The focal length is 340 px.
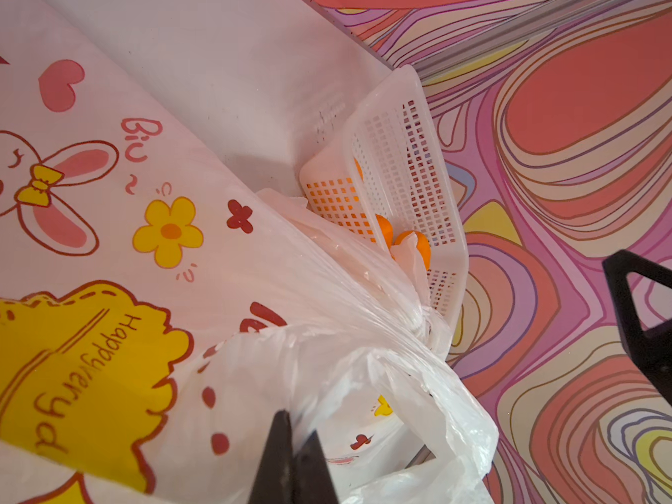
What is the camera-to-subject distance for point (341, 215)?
0.388 metres

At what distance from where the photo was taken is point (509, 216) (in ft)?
2.301

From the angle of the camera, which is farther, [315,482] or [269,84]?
[269,84]

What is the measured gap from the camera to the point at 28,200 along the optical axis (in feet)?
0.487

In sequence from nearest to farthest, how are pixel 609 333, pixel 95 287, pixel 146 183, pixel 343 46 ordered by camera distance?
pixel 95 287, pixel 146 183, pixel 343 46, pixel 609 333

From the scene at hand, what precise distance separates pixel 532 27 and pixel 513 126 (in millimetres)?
165

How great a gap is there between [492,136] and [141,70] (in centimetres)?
65.9

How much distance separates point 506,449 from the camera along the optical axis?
0.712m

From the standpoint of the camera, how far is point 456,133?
0.756 m

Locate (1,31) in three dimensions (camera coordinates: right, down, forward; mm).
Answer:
(-197, -122, 167)

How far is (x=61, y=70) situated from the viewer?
0.571ft

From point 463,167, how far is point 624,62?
272mm

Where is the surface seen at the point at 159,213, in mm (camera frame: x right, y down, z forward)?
(-101, -21, 179)

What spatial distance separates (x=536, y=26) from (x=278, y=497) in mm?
825

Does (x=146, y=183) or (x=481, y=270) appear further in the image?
(x=481, y=270)

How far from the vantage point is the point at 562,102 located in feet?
2.150

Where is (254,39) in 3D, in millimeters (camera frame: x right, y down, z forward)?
(-100, -242, 390)

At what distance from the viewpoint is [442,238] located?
573 millimetres

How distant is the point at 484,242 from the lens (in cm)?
72.7

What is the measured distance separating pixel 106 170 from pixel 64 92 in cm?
5.2

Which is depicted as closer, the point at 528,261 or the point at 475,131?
the point at 528,261

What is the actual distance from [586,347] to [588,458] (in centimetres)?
17.6

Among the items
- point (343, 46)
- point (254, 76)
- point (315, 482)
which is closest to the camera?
point (315, 482)
